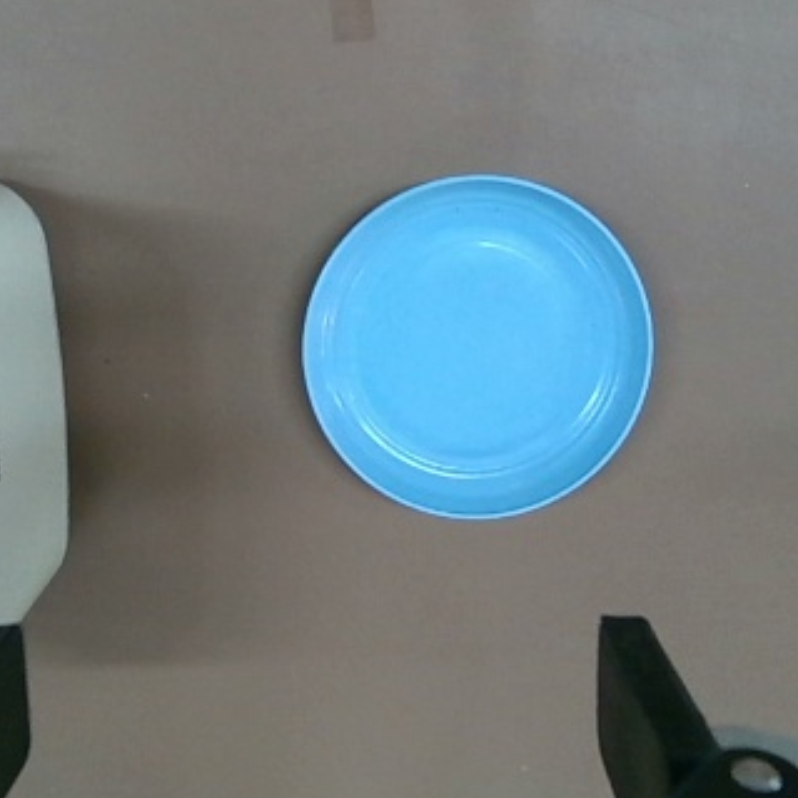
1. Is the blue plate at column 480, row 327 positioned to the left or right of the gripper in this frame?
right
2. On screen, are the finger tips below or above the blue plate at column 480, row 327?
below
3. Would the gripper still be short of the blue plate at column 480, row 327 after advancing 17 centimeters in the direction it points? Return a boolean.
true
